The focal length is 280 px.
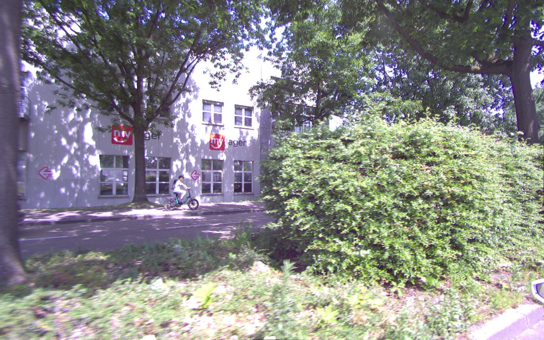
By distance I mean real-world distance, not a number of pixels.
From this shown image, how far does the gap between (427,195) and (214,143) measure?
22542 mm

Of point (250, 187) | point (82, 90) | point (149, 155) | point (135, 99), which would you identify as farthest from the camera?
point (250, 187)

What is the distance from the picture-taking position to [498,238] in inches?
165

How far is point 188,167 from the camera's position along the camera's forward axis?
77.2 feet

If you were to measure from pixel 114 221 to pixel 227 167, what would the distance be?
15344mm

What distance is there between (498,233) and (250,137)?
23306mm

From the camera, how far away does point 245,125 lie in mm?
26288

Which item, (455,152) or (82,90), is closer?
(455,152)

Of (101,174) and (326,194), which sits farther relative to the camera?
(101,174)

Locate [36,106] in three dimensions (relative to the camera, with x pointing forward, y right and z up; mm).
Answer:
(18489, -15738, 4196)

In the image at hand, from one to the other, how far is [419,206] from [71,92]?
52.5 feet

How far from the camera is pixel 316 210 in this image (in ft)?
11.4

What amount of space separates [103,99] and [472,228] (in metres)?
14.9

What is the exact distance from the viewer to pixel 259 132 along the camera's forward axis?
27.0 meters

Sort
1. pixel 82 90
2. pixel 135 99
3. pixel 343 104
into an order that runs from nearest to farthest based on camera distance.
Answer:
pixel 343 104
pixel 82 90
pixel 135 99

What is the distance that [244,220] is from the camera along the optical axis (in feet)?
32.8

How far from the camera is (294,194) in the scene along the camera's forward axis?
399 centimetres

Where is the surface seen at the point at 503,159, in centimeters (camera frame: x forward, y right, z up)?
(450, 370, 20)

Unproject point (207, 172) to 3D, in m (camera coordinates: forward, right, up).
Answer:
(24.55, -5.85, -0.02)

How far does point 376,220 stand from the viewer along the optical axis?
340 cm

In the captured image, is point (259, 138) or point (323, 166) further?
point (259, 138)

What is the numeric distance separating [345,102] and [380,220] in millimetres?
1880

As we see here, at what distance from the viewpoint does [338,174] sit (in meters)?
3.45
